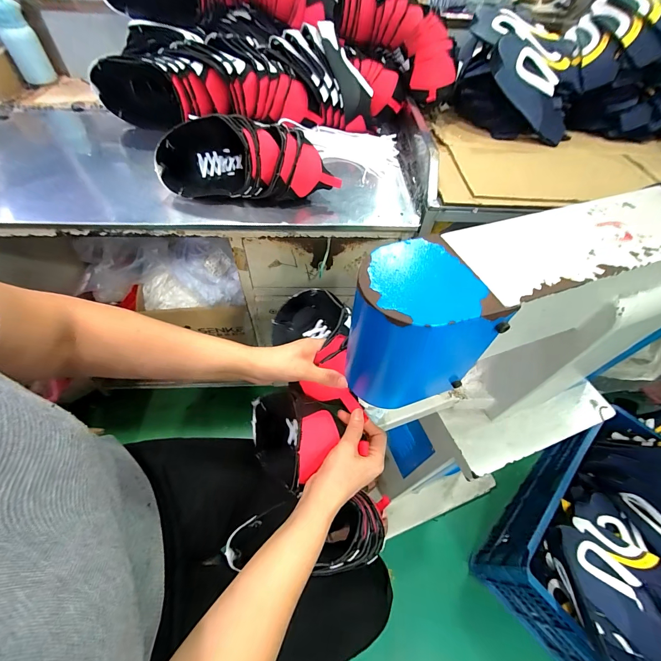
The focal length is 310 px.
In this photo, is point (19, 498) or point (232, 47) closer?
point (19, 498)

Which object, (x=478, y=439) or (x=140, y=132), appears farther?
(x=140, y=132)

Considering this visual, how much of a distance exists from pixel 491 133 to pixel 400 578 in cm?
140.8

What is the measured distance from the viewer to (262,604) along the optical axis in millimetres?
266

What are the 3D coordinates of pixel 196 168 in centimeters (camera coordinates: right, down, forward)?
(-27.2, -32.7, 62.7)

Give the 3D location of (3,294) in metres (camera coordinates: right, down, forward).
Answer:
(-0.294, -0.033, 0.279)

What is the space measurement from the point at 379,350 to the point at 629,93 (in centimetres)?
103.1

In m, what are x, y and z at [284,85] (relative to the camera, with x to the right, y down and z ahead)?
(-0.108, -0.580, 0.733)

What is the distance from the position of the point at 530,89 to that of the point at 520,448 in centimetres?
83.7

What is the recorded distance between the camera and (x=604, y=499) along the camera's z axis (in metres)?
0.864

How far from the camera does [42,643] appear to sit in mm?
142

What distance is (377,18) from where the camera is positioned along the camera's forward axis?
0.776 meters

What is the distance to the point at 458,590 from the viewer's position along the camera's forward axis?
1008mm

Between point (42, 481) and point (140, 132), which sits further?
point (140, 132)

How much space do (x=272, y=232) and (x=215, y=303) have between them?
19.36 inches

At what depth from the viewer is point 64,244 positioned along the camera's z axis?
1.007 m

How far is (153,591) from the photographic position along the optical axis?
1.055 feet

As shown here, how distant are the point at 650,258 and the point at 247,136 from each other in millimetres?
588

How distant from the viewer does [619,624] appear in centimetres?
71.5

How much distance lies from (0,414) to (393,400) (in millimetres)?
298

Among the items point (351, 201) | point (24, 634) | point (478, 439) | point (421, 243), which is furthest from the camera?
point (351, 201)

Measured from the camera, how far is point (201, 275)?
0.993 metres

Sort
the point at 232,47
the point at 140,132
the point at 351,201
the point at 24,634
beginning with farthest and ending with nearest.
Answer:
the point at 140,132 → the point at 232,47 → the point at 351,201 → the point at 24,634
